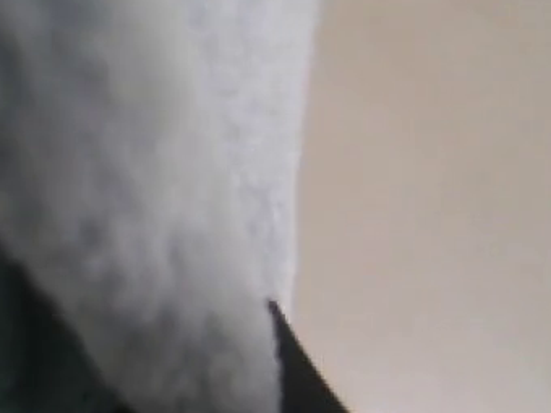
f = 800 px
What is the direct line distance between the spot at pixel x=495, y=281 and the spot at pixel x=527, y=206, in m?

Around 0.03 metres

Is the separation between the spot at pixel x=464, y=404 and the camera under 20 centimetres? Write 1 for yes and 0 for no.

0

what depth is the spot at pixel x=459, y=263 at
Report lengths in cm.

Around 31 centimetres

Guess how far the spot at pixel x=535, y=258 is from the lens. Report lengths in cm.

Around 33 centimetres

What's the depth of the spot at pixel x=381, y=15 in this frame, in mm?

Around 252 millimetres

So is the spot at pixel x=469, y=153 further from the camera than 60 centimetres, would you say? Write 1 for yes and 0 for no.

0

